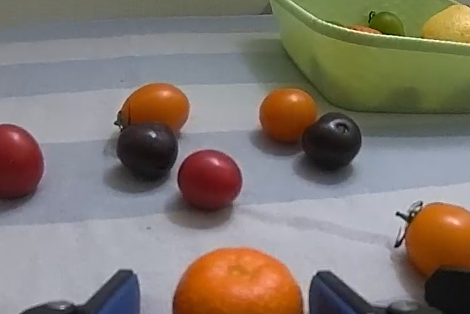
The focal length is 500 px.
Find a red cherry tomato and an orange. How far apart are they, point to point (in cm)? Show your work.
Red cherry tomato: pixel (6, 156), depth ≈ 19.3 cm
Orange: pixel (236, 303), depth ≈ 13.1 cm
Difference in the image plane ≈ 10.4 cm
Depth difference = 19.3 − 13.1 = 6.2 cm
Distance = √(difference in the image plane² + depth difference²) = √(10.4² + 6.2²) = 12.1 cm
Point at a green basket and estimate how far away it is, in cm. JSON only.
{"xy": [361, 71], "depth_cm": 28.0}
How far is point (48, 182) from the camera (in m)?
0.219
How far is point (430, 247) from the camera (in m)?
0.179
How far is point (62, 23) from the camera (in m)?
0.438
